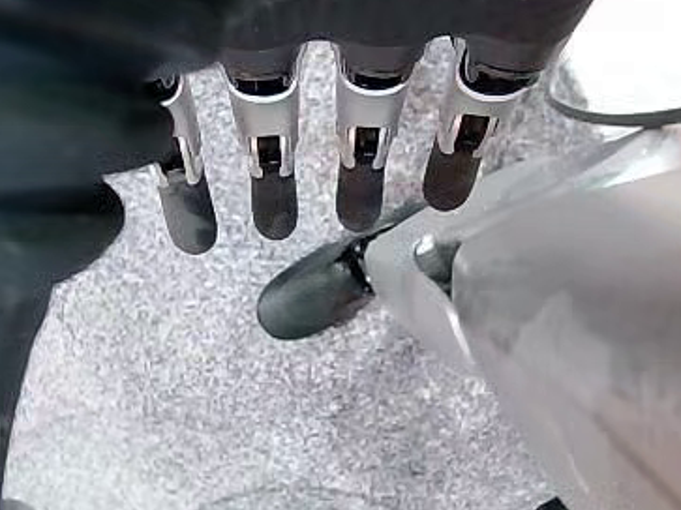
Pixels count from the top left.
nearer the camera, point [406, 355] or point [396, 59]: point [396, 59]
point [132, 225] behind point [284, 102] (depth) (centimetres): 43.4
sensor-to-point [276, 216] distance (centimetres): 17.8
